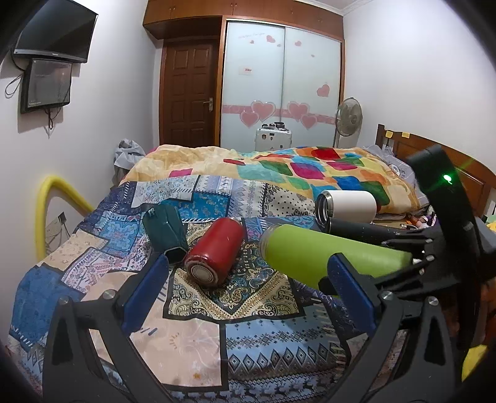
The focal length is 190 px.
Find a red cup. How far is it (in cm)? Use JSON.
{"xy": [214, 254], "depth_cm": 23.4}
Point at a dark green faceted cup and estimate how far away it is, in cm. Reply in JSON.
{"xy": [166, 234], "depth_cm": 27.0}
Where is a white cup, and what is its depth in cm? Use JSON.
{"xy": [345, 205], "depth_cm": 35.8}
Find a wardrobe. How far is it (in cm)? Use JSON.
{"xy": [282, 77], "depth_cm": 185.9}
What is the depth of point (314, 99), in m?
1.990
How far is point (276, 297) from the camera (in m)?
0.231
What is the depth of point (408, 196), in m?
0.793
